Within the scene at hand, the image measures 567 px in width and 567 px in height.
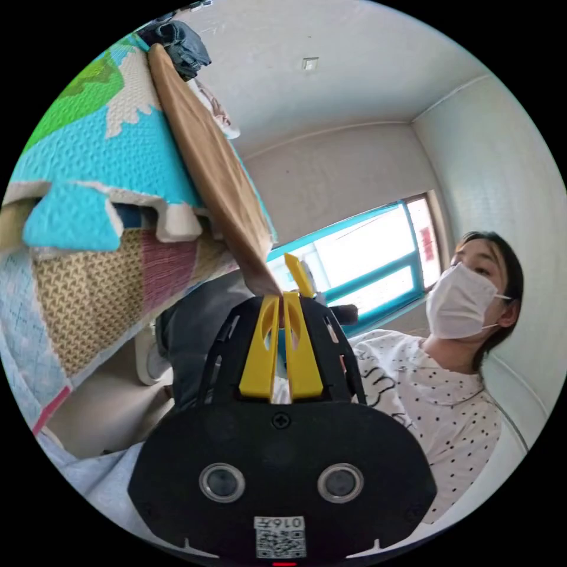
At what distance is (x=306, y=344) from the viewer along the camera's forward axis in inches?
3.17

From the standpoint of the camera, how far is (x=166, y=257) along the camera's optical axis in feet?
0.373

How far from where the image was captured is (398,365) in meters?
0.282

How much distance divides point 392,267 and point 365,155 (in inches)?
63.62

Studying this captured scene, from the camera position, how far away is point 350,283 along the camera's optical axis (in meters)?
2.304

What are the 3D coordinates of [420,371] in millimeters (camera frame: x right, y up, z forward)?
(272, -165, 241)

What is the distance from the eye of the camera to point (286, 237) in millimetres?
1995

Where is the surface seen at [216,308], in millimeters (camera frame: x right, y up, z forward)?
(-197, -56, 458)

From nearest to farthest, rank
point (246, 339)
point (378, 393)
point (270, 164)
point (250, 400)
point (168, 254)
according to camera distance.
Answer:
point (250, 400) < point (246, 339) < point (168, 254) < point (378, 393) < point (270, 164)

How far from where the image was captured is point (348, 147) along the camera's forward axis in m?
1.553

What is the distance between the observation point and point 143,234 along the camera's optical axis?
0.087m

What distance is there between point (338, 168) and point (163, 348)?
2.334 meters

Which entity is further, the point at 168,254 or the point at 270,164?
the point at 270,164

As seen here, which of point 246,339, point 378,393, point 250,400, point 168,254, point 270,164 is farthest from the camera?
point 270,164

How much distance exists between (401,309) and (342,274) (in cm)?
121.0

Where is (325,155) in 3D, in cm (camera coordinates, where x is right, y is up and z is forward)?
(50.5, 164.7, 162.8)

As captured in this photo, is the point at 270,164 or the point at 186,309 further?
the point at 270,164

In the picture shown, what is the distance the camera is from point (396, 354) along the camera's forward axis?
1.032 ft

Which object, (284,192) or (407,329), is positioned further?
(407,329)

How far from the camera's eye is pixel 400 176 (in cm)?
158.6

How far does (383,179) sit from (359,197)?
0.439 meters

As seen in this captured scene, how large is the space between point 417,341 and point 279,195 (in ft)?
6.557

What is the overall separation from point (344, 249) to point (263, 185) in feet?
4.466
